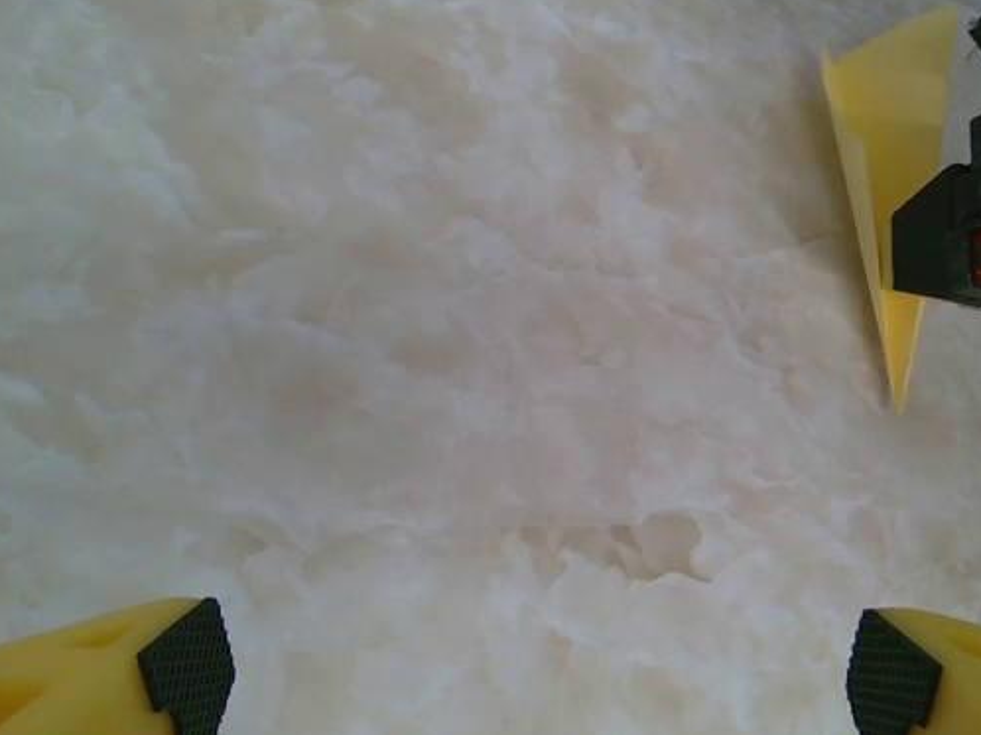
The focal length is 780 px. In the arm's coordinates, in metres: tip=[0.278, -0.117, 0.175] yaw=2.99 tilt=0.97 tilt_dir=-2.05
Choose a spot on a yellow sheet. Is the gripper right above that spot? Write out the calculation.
Yellow sheet: pixel (891, 85)
Going straight down, the gripper lands at: (304, 690)
Gap right in the image ≈ 0.259 m
Gap up in the image ≈ 0.302 m
Image right, in the arm's axes = (cos(yaw), sin(yaw)) = (cos(2.99), sin(2.99)) = (-0.989, 0.151)
Image up, in the arm's axes = (-sin(yaw), cos(yaw)) = (-0.151, -0.989)
Move = gap right · image right + gap up · image up = 0.259 · (-0.989, 0.151) + 0.302 · (-0.151, -0.989) = (-0.302, -0.260) m
Target = tip + move = (0.278, -0.117) + (-0.302, -0.260) = (-0.024, -0.377) m
Distance to move = √((-0.302)² + (-0.260)²) = 0.399 m
Lined up (within 0.02 m)? 0.399 ≥ 0.02, so no
